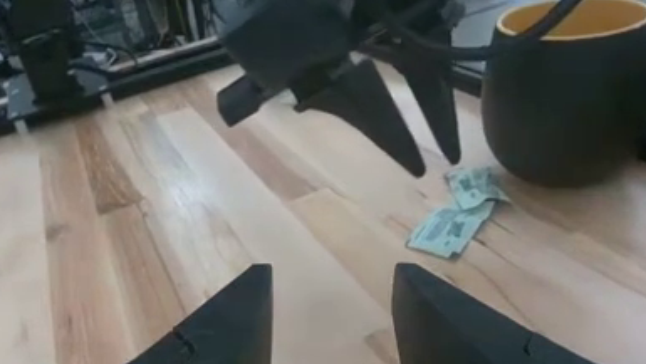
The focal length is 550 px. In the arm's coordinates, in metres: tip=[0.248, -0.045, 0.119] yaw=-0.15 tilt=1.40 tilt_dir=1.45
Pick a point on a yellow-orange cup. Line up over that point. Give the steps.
Yellow-orange cup: at (576, 84)
Spot straight below the gripper: below the image
Error right in the image ≈ 0.152 m
Error up in the image ≈ 0.215 m
Image right, in the arm's axes = (cos(yaw), sin(yaw)) = (cos(-0.15), sin(-0.15)) = (0.989, -0.149)
Image up, in the arm's axes = (-sin(yaw), cos(yaw)) = (0.149, 0.989)
Move = error right · image right + error up · image up = 0.152 · (0.989, -0.149) + 0.215 · (0.149, 0.989) = (0.182, 0.190) m
Target = tip + move = (0.248, -0.045) + (0.182, 0.190) = (0.430, 0.145) m
Length of the move = √(0.182² + 0.190²) = 0.263 m
Lined up already (within 0.02 m)? 0.263 ≥ 0.02, so no
